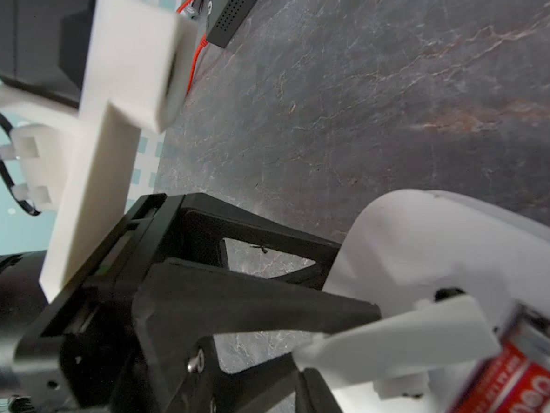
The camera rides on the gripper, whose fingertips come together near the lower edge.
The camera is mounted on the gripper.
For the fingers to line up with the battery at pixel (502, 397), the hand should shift 6.6 centimetres right.
